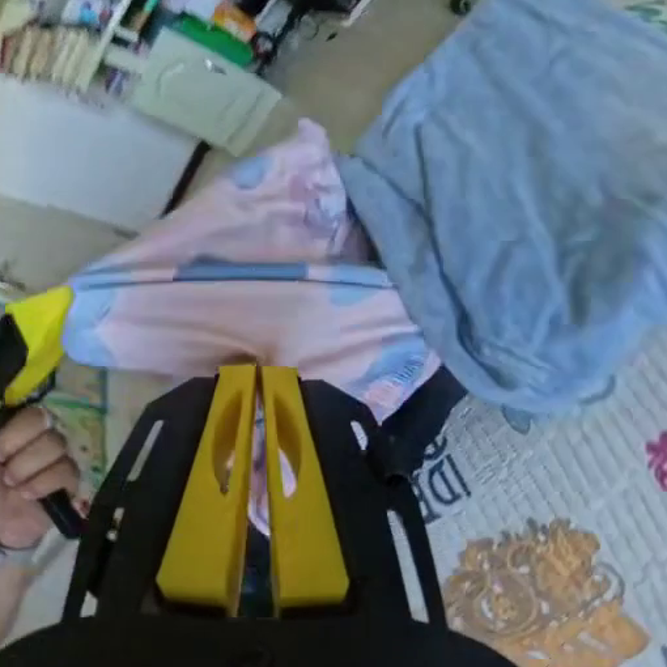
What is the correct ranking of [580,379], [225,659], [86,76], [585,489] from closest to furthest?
[225,659]
[580,379]
[585,489]
[86,76]

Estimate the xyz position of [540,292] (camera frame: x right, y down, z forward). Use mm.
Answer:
(96, -21, 160)

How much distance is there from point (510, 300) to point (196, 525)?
164 mm

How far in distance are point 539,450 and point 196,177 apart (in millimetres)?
2238

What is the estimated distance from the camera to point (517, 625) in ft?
0.68

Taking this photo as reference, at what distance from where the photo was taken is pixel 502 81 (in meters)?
0.19

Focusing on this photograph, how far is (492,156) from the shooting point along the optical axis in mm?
189

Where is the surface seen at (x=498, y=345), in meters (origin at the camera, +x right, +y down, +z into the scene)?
(0.080, 0.004, 0.173)

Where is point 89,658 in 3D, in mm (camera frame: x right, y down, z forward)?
(-33, 47, 32)

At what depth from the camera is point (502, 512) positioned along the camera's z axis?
0.25 m

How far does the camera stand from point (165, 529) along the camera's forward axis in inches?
2.38

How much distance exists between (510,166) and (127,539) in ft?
0.74

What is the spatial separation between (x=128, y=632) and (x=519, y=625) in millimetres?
292

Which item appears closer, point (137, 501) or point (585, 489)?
point (137, 501)

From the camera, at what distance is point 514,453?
0.25 meters

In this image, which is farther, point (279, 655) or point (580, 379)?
point (580, 379)

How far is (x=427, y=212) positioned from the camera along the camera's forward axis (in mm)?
214

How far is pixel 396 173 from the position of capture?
0.772 feet

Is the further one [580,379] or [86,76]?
[86,76]

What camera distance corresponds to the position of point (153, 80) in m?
1.15

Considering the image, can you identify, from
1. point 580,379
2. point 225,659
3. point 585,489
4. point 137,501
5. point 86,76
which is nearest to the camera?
point 225,659

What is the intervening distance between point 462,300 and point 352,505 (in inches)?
5.54

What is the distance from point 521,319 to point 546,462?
0.439 ft
